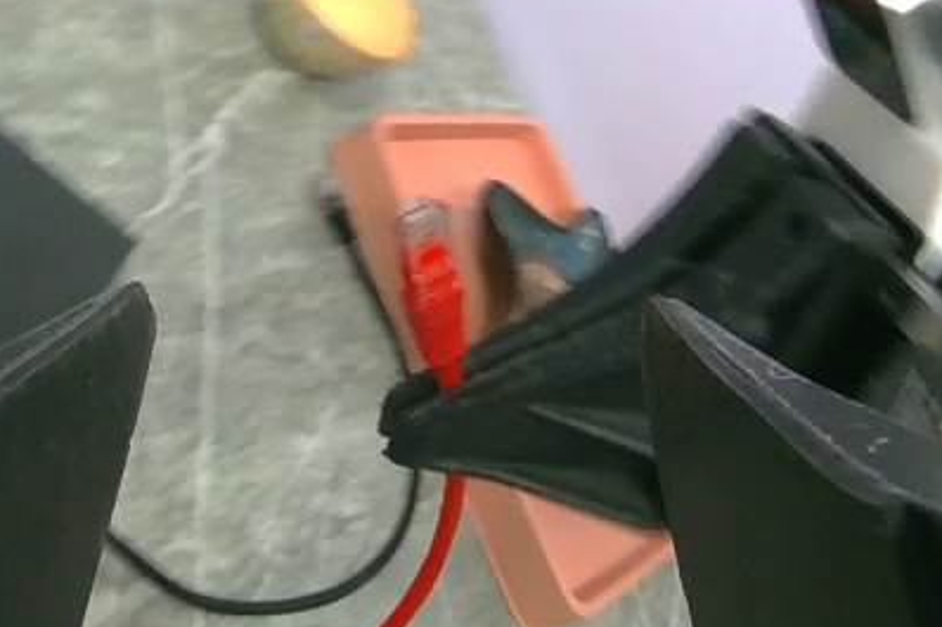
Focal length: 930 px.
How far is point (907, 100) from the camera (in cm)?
20.3
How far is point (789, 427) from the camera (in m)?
0.09
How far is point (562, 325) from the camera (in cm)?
23.2
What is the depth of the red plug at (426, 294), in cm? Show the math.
Actual size ≈ 1.4 cm
Edges: (403, 297), (462, 292)
Size in pixels = √((462 − 403)² + (297 − 292)²) = 59 px
Depth = focal length × actual size ÷ size in pixels = 930 × 1.4 ÷ 59 = 22.1 cm
